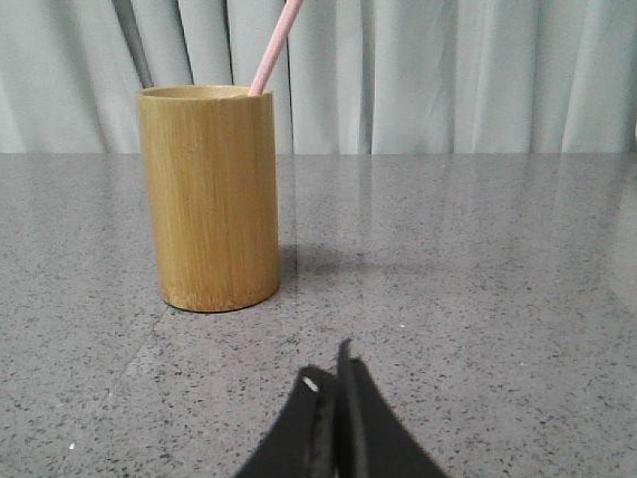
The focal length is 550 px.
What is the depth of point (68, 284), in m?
0.389
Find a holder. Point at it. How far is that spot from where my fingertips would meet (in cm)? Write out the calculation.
Where the fingertips would meet: at (337, 406), depth ≈ 11.7 cm
Holder: at (208, 200), depth ≈ 31.8 cm
Ahead = object depth − fingertip depth = 31.8 − 11.7 = 20.1 cm
Right of the fingertips ≈ -7.0 cm
Down from the fingertips ≈ -6.3 cm
Total distance = √(ahead² + right² + down²) = √(20.1² + (-7.0)² + (-6.3)²) = 22.2 cm
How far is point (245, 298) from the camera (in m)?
0.348
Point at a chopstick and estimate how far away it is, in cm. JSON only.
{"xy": [276, 46], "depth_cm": 30.6}
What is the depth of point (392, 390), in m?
0.270
